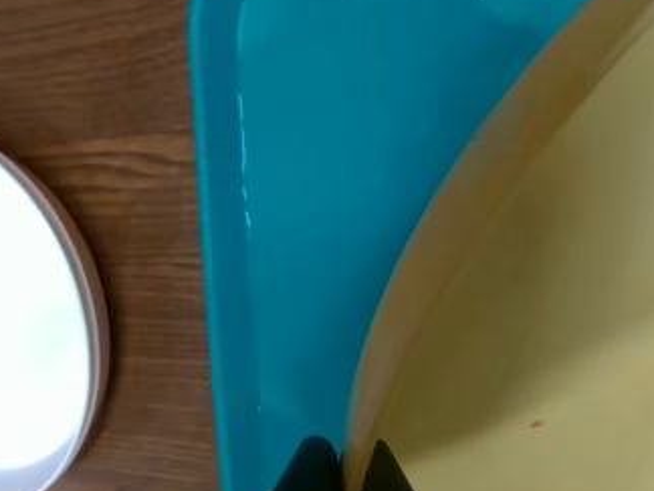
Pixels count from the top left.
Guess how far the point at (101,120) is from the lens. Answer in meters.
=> It's roughly 0.284 m from the lens.
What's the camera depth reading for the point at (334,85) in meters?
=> It's roughly 0.245 m from the lens.
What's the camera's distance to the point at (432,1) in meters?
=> Around 0.229 m.
